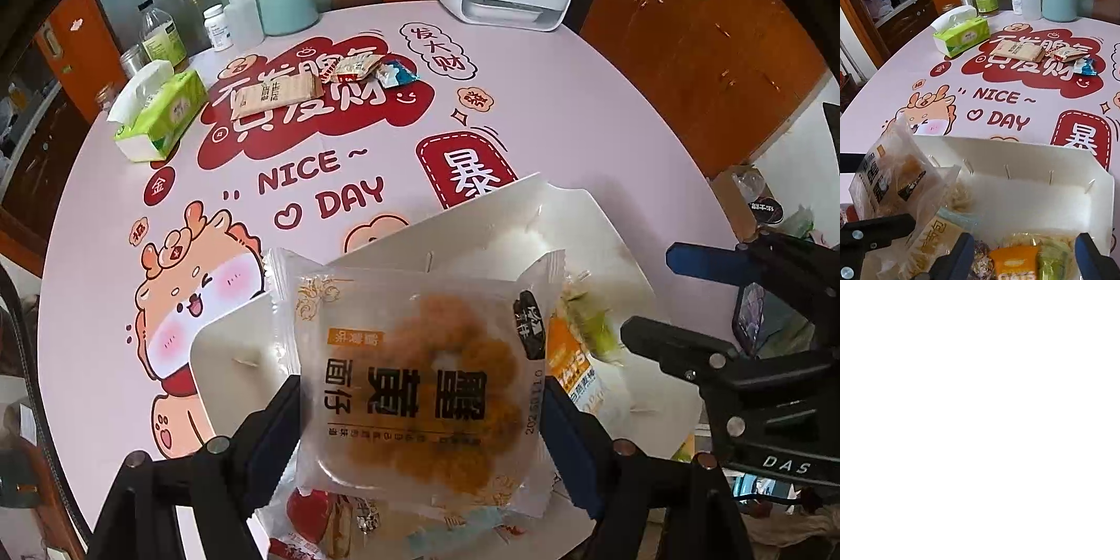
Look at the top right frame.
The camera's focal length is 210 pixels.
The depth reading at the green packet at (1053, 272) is 7 inches.
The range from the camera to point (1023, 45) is 19 inches.
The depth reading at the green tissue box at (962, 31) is 20 inches.
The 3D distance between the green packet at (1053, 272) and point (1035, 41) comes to 21 inches.
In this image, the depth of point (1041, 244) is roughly 8 inches.
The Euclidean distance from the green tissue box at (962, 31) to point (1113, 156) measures 18 inches.
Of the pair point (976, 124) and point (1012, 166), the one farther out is point (976, 124).
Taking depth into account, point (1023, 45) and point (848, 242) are 20 inches apart.
